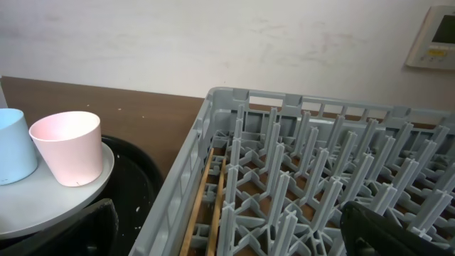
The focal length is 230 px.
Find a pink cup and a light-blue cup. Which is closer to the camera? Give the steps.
Pink cup: at (65, 153), depth ≈ 27.4 cm
Light-blue cup: at (18, 156), depth ≈ 30.5 cm
Compare the depths: 27.4 < 30.5
Closer to the camera: pink cup
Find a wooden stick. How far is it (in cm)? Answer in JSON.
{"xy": [188, 235], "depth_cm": 24.8}
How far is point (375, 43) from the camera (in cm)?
51.6
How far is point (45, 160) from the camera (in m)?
0.285
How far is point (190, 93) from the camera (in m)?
0.633
